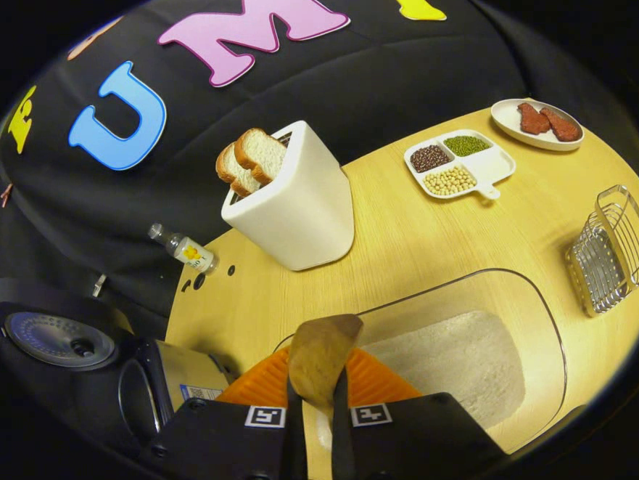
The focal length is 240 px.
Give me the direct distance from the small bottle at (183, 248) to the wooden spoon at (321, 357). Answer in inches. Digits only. 18.6
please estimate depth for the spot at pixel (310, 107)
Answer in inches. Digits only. 17.2
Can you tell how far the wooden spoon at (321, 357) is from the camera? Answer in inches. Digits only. 4.0
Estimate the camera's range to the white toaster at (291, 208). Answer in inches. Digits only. 9.9
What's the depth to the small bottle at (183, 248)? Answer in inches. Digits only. 18.0
